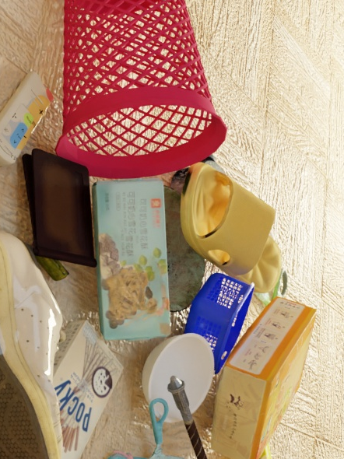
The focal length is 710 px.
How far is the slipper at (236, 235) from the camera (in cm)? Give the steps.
Edges: (182, 193), (281, 265)
Physical size across the line of sight ≈ 15.9 cm
Size in pixels = √((281 - 182)² + (265 - 193)²) = 122 px
Distance from the camera = focal length · physical size / size in pixels = 710 · 15.9 / 122 = 92.5 cm
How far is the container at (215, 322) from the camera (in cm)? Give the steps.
Edges: (249, 284), (214, 373)
Physical size across the line of sight ≈ 12.3 cm
Size in pixels = √((249 - 214)² + (373 - 284)²) = 96 px
Distance from the camera = focal length · physical size / size in pixels = 710 · 12.3 / 96 = 91.0 cm
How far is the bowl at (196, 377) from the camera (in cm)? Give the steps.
Edges: (178, 335), (178, 421)
Physical size across the line of sight ≈ 10.4 cm
Size in pixels = 421 - 335 = 86 px
Distance from the camera = focal length · physical size / size in pixels = 710 · 10.4 / 86 = 85.9 cm
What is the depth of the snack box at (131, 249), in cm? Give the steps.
Edges: (126, 180), (136, 340)
Physical size across the line of sight ≈ 17.7 cm
Size in pixels = √((136 - 126)² + (340 - 180)²) = 160 px
Distance from the camera = focal length · physical size / size in pixels = 710 · 17.7 / 160 = 78.5 cm
